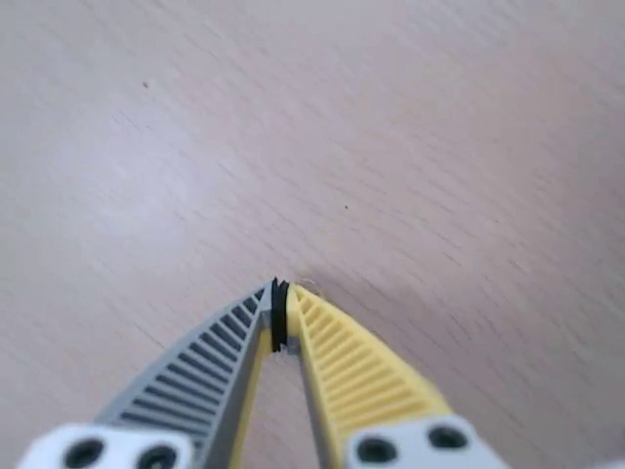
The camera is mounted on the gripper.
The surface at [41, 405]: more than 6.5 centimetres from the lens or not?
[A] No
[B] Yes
B
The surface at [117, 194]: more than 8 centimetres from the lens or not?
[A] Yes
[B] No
A
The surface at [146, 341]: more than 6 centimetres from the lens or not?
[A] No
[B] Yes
B
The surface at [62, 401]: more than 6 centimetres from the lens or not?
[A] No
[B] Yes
B
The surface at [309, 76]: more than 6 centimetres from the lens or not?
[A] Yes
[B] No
A
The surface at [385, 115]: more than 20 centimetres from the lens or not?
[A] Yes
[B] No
B
